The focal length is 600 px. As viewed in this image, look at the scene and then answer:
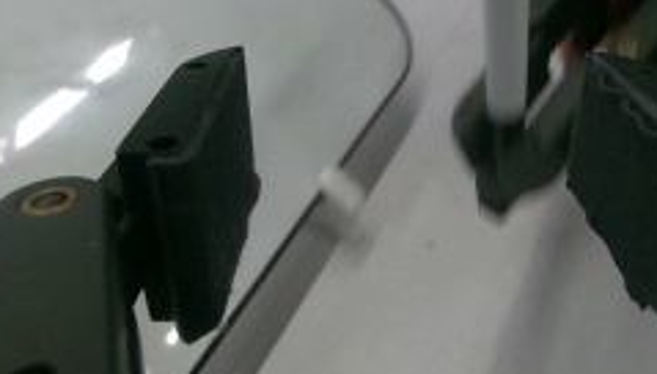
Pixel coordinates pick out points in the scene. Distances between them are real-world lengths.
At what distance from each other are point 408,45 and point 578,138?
0.218 metres

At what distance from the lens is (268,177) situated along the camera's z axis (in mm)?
244

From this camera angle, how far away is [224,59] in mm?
106

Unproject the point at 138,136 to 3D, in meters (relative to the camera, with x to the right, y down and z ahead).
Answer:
(-0.026, -0.007, 0.084)

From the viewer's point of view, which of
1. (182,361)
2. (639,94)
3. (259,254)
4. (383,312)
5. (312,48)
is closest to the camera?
(639,94)

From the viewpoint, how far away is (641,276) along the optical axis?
8.8 centimetres

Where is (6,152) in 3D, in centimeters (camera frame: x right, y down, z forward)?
(-10.0, -1.1, 19.5)

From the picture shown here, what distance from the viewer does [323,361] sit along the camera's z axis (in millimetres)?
242

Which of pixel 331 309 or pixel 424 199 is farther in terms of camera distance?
pixel 424 199

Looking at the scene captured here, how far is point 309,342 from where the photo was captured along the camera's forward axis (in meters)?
0.247

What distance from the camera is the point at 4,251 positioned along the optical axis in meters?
0.071

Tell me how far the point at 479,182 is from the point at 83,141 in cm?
13.4

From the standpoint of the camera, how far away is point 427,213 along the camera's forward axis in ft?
0.942

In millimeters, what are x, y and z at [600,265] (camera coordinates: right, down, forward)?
(124, 36, 265)

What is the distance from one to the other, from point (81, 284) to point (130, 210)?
0.065 ft

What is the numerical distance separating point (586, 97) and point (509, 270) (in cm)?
17.5

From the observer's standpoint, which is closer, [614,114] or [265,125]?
[614,114]

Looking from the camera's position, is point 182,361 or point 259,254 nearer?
point 182,361

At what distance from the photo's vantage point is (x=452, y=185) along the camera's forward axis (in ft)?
0.976

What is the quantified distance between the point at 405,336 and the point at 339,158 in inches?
3.21

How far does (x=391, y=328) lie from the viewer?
0.249 m

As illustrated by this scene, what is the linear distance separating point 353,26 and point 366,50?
1.4 cm

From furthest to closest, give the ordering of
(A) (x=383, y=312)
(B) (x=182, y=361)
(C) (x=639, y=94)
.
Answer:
(A) (x=383, y=312) > (B) (x=182, y=361) > (C) (x=639, y=94)
